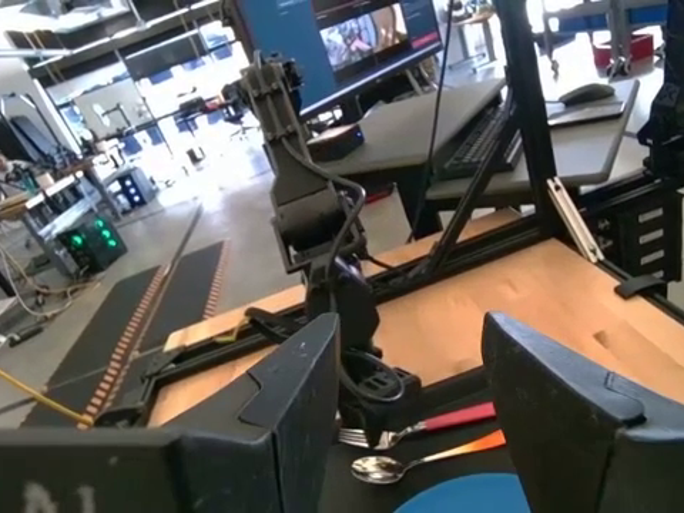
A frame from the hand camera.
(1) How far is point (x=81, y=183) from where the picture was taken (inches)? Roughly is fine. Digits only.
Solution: 211
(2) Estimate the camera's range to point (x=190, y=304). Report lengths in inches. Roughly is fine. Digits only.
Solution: 128
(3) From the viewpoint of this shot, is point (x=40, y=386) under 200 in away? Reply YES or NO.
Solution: YES
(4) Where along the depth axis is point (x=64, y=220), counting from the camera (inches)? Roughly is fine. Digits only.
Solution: 192
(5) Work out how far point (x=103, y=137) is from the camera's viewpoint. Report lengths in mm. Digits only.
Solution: 5394
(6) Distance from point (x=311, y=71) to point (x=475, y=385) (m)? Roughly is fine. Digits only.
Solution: 0.82
